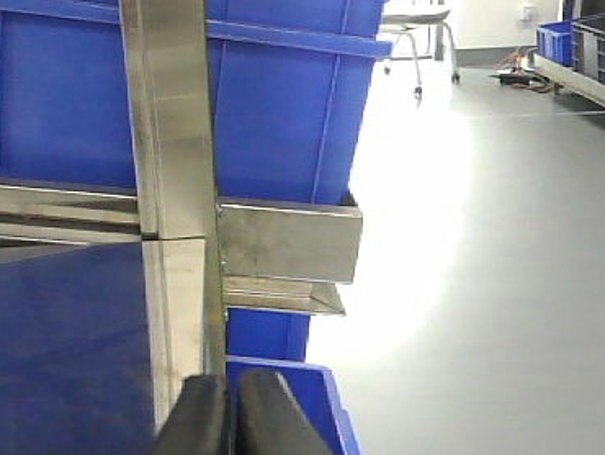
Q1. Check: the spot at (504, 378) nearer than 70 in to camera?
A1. no

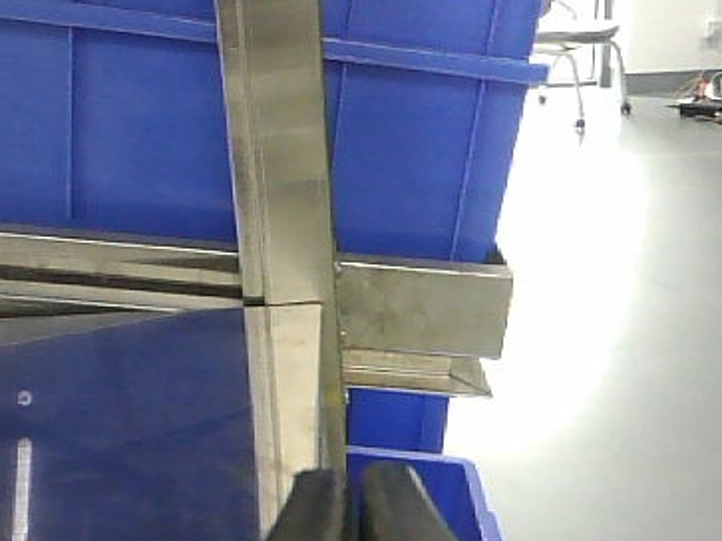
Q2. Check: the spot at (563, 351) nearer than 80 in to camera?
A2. no

